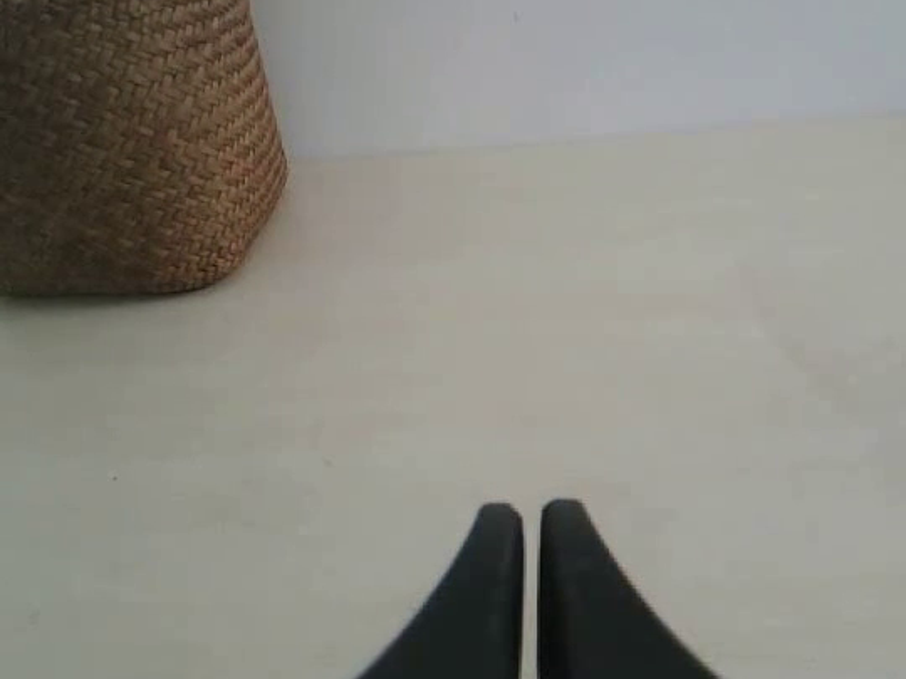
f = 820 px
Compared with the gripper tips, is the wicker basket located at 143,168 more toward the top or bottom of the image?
top
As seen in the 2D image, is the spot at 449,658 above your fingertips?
no
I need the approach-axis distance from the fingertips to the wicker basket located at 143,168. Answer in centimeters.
37.6 cm
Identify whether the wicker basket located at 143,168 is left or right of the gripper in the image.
left
